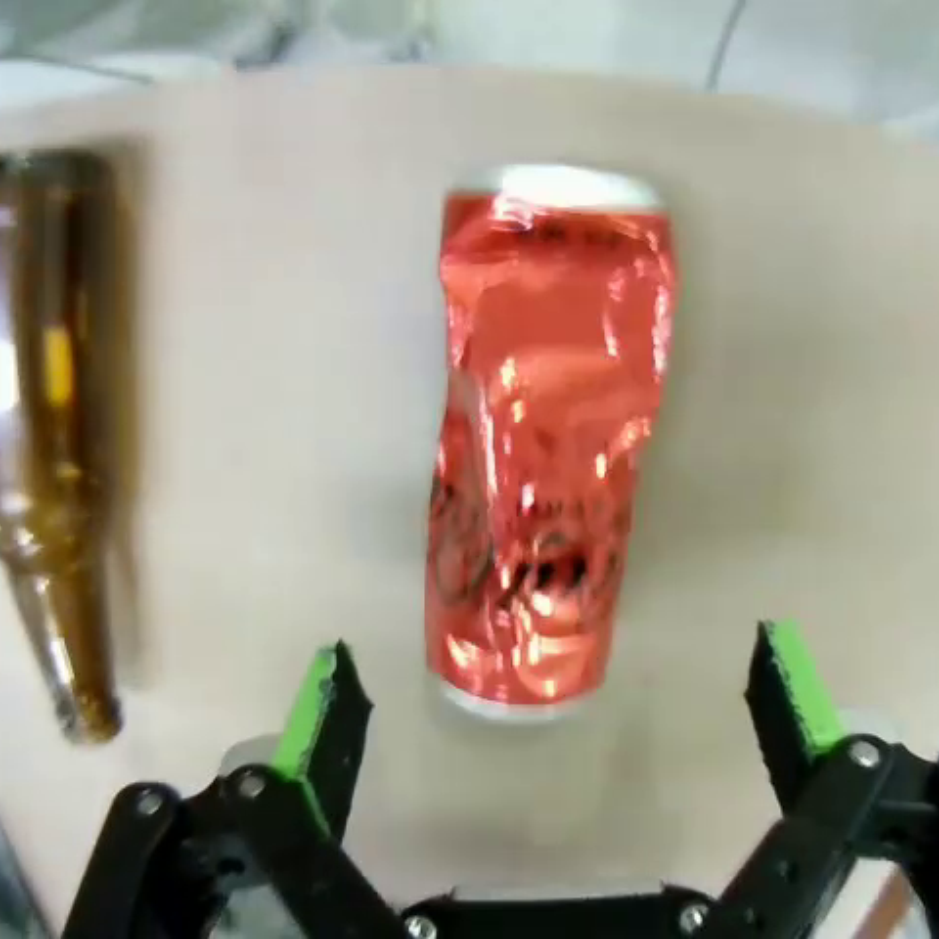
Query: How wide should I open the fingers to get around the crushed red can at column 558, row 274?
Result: 4.6 centimeters
